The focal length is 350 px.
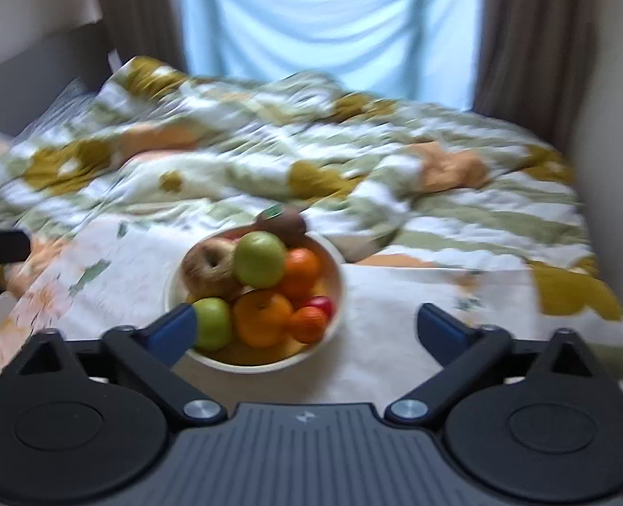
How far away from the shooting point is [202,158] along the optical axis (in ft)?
2.742

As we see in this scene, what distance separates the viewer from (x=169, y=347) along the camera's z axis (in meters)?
0.106

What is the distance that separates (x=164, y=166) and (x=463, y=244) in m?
0.725

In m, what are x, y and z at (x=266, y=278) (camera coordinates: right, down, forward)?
(-0.041, 0.023, 0.322)

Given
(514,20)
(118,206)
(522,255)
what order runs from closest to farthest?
(522,255), (118,206), (514,20)

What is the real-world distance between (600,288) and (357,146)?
2.325ft

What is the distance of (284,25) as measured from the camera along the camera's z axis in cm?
127.3

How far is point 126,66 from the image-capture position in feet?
3.290

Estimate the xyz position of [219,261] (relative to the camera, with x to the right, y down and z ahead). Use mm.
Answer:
(-92, 9, 348)

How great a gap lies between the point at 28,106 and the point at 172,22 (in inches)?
28.06

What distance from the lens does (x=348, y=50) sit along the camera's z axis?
1291 millimetres

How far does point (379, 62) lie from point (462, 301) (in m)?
1.250

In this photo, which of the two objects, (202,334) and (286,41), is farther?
(286,41)

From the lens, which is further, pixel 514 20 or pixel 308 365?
pixel 514 20

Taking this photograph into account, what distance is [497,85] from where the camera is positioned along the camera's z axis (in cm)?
106.0

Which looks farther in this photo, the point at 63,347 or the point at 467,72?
the point at 467,72

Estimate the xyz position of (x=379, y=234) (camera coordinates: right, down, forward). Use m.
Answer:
(0.131, -0.036, 0.671)

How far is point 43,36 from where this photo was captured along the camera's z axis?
0.956m

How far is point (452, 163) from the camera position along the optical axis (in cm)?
83.3

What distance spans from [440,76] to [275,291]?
1.331 meters

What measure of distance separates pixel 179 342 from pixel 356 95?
1.195 meters

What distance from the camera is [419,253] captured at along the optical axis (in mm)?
647

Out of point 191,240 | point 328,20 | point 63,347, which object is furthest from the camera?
point 328,20
